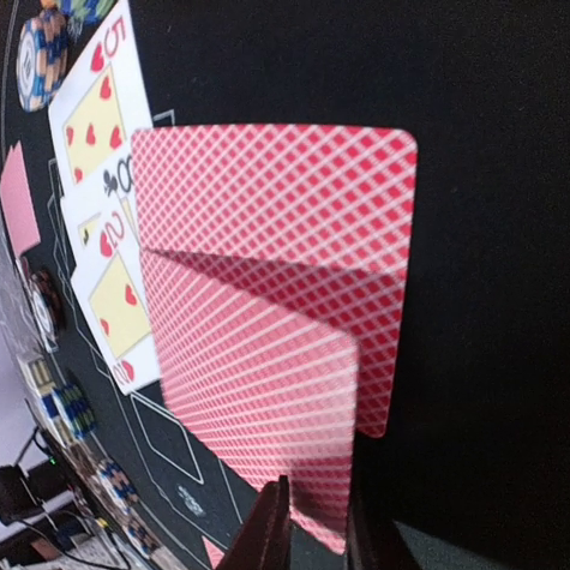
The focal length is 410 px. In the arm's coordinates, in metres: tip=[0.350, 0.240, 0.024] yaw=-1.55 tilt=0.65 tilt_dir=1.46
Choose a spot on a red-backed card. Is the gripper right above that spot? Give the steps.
Red-backed card: pixel (310, 203)
Going straight down, the gripper lands at: (336, 479)
Gap right in the image ≈ -0.006 m
Gap up in the image ≈ 0.069 m
Image right, in the arm's axes = (cos(yaw), sin(yaw)) = (cos(-1.55), sin(-1.55)) = (0.021, -1.000)
Image up, in the arm's axes = (-sin(yaw), cos(yaw)) = (1.000, 0.021)
Move = gap right × image right + gap up × image up = -0.006 × (0.021, -1.000) + 0.069 × (1.000, 0.021) = (0.069, 0.007) m
Target = tip + move = (0.350, 0.240) + (0.069, 0.007) = (0.419, 0.247) m
Length of the move = √(0.069² + 0.007²) = 0.069 m
Lined up (within 0.02 m)? 0.069 ≥ 0.02, so no
